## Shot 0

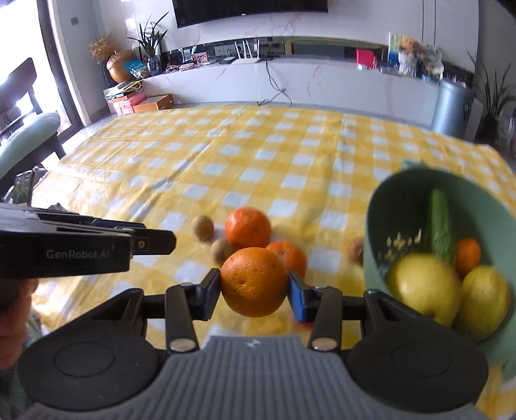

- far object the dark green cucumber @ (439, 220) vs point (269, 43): Point (269, 43).
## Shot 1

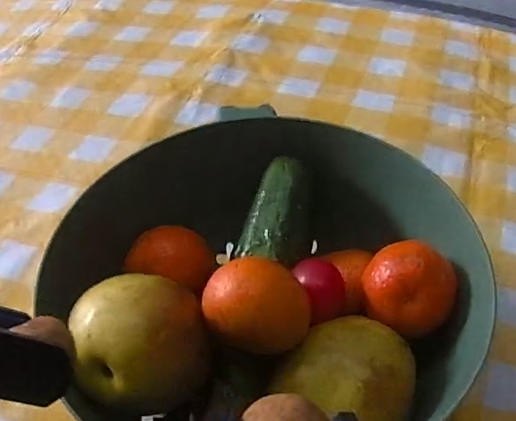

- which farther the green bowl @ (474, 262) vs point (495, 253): Point (495, 253).
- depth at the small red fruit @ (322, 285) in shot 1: 9.9 inches.
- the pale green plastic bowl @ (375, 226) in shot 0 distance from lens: 7.4 inches.
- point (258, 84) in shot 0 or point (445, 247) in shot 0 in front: Point (445, 247) in shot 0.
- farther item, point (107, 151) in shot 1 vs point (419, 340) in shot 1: Point (107, 151) in shot 1.
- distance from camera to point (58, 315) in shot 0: 7.9 inches.
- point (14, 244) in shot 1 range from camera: 14.3 inches.
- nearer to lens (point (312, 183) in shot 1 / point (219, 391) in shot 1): Point (219, 391) in shot 1.
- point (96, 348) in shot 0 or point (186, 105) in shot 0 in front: Point (96, 348) in shot 0.
